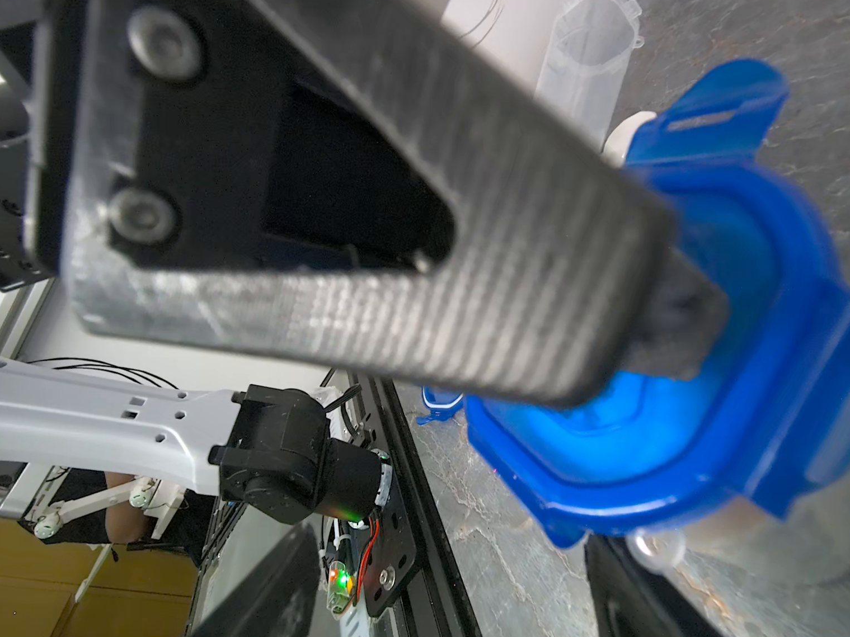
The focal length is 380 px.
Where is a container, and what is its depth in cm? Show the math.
Pixel: (596, 39)
Opposite edges: (548, 46), (623, 76)
Size in the image = √((623 - 548)² + (76 - 46)²) = 81 px
True size ≈ 8.2 cm
Distance from the camera = focal length · true size / size in the image = 380 · 8.2 / 81 = 38.5 cm
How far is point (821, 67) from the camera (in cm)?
22.7
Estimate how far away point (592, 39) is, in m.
0.360
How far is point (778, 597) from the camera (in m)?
0.146
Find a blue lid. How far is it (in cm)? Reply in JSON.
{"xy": [615, 472], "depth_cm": 7.2}
